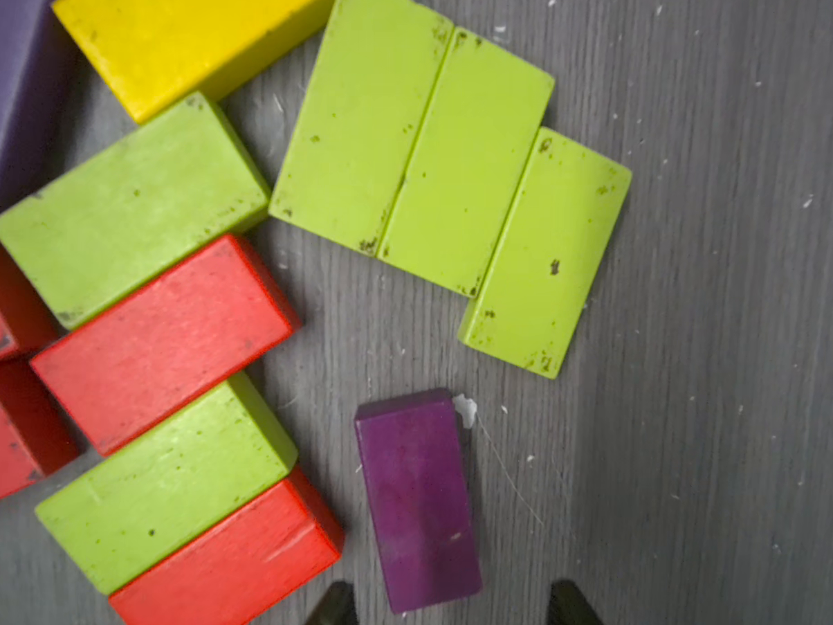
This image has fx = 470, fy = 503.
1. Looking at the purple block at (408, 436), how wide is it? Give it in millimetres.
28 mm
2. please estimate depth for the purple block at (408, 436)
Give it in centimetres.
13.2 cm
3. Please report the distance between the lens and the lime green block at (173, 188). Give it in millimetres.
115 mm
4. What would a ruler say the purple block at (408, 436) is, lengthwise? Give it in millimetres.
59 mm
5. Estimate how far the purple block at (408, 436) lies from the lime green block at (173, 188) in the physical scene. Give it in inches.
3.3 in
